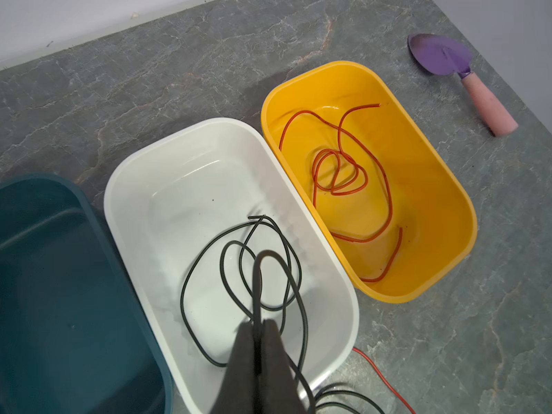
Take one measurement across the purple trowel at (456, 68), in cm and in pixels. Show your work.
Actual size: about 19.9 cm
Opposite edges: (419, 33), (517, 126)
Size in the image = sqrt((517 - 419)^2 + (126 - 33)^2) = 135 px
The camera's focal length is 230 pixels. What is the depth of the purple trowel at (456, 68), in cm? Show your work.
Depth = focal length * actual size / size in the image = 230 * 19.9 / 135 = 33.9 cm
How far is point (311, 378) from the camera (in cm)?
19.2
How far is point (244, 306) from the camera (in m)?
0.254
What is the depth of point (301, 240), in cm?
25.4
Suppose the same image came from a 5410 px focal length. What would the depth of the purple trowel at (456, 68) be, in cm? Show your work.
Depth = focal length * actual size / size in the image = 5410 * 19.9 / 135 = 797.5 cm
